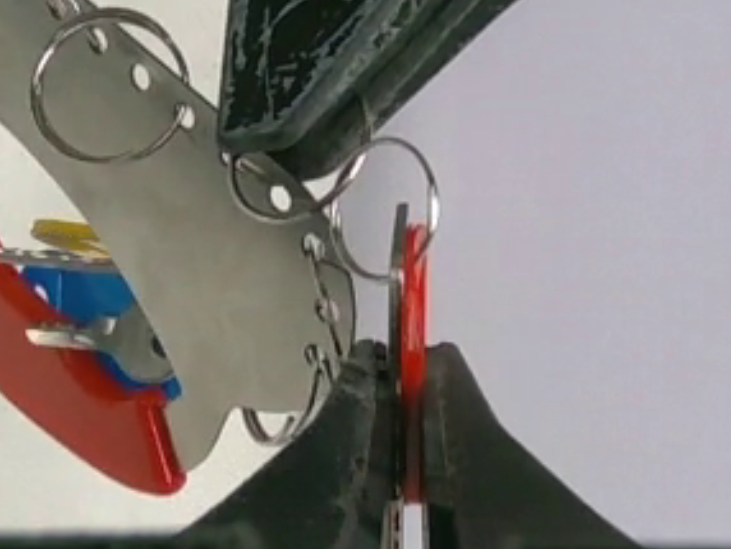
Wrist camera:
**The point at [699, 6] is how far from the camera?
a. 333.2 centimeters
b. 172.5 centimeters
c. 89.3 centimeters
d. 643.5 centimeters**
c

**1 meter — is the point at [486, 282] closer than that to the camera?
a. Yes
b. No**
a

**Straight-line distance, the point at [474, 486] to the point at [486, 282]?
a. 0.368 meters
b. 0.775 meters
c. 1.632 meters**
b

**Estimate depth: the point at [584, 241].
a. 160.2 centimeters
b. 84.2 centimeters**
b

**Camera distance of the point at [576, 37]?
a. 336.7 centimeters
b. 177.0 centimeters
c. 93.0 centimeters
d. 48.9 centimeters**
c

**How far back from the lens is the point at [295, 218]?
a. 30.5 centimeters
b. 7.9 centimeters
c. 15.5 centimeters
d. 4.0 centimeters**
c

